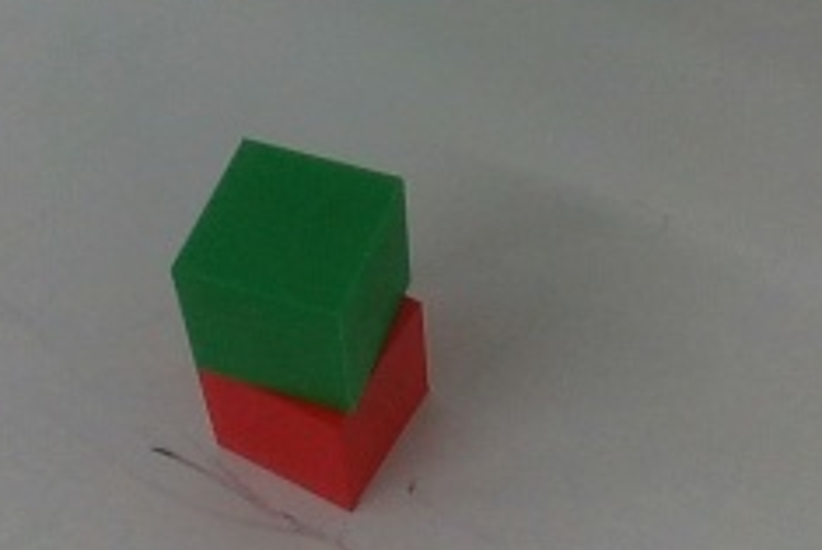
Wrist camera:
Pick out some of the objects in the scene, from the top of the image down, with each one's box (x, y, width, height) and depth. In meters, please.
green cube: [171, 140, 238, 273], 0.414 m
red cube: [199, 298, 228, 210], 0.462 m

